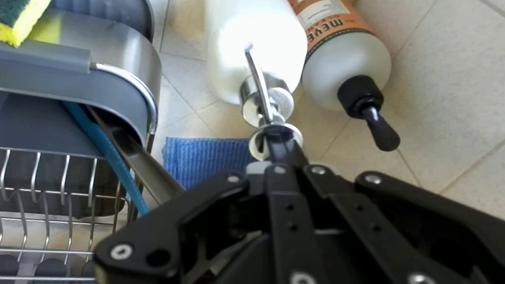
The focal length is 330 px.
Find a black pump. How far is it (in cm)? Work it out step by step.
Pixel: (361, 97)
Opposite edges: (348, 79), (395, 149)
Apparent span = √((395 - 348)² + (149 - 79)²) = 84 px
True span ≈ 6.0 cm
Distance = focal length · true span / apparent span = 330 · 6.0 / 84 = 23.6 cm
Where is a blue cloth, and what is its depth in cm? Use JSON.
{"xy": [197, 158], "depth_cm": 47.2}
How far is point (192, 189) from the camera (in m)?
0.12
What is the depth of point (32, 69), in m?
0.21
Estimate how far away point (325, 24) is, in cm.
26.5
